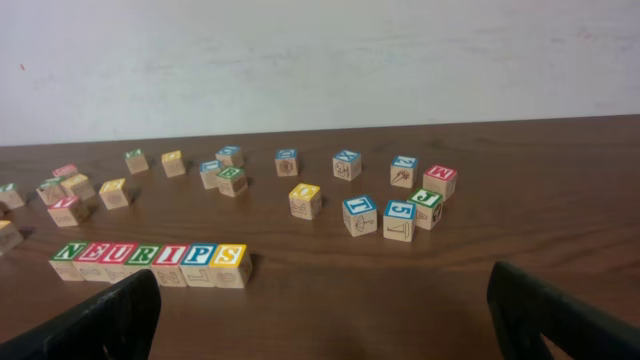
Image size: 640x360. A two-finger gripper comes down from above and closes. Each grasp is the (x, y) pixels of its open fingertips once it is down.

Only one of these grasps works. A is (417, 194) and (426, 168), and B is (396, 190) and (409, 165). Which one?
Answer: B

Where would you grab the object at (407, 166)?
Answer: [[385, 183], [418, 169]]

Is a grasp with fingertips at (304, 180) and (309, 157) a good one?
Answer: No

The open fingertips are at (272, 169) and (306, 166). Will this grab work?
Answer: Yes

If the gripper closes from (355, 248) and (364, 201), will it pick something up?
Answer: Yes

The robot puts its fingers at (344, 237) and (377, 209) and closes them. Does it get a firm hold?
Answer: Yes

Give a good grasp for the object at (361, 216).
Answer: [[337, 227], [381, 216]]

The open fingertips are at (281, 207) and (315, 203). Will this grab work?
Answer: No

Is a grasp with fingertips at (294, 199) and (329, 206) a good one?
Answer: Yes

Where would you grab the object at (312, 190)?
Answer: [[302, 222], [324, 197]]

